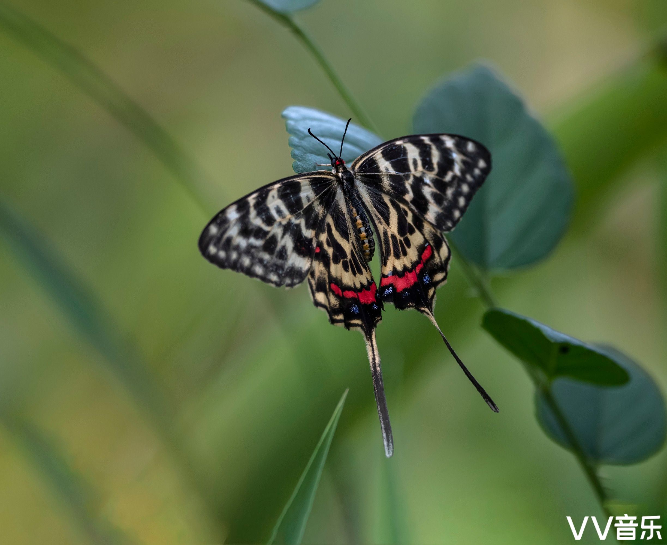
Operator: Can I get the width of the black and white patterned butterfly at (345,235) in cm? Return JSON.
Robot: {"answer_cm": 5.8}
Operator: Before I go further, how long is the green leaf at (513,175) in cm? Return JSON.
Robot: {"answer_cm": 4.1}
Operator: How wide should I open the fingers to get around the green leaf at (513,175) in cm? Return JSON.
Robot: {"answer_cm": 2.7}
